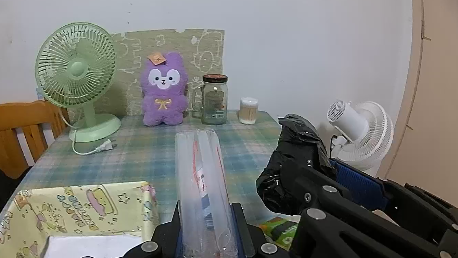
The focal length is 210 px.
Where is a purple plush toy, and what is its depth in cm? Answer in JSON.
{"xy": [163, 82], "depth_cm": 56.9}
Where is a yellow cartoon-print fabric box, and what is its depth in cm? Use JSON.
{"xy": [123, 207], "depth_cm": 24.1}
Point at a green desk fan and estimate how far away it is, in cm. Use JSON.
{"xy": [76, 59], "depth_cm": 38.3}
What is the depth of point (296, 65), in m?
0.678
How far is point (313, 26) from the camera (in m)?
0.605
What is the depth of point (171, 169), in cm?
42.6
